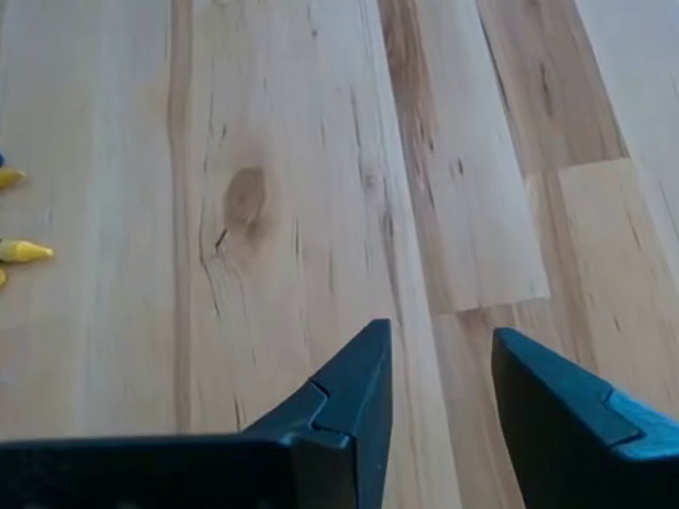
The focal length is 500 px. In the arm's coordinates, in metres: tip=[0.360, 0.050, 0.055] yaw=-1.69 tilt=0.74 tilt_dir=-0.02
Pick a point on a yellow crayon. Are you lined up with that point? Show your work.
Yellow crayon: pixel (6, 251)
Going straight down, the gripper lands at: (456, 382)
Offset right in the image ≈ -0.172 m
Offset up in the image ≈ 0.049 m
Image right, in the arm's axes = (cos(yaw), sin(yaw)) = (cos(-1.69), sin(-1.69)) = (-0.119, -0.993)
Image up, in the arm's axes = (-sin(yaw), cos(yaw)) = (0.993, -0.119)
Move = offset right × image right + offset up × image up = -0.172 × (-0.119, -0.993) + 0.049 × (0.993, -0.119) = (0.069, 0.165) m
Target = tip + move = (0.360, 0.050) + (0.069, 0.165) = (0.429, 0.215) m
Length of the move = √(0.069² + 0.165²) = 0.179 m
Lined up (within 0.02 m)? 0.179 ≥ 0.02, so no
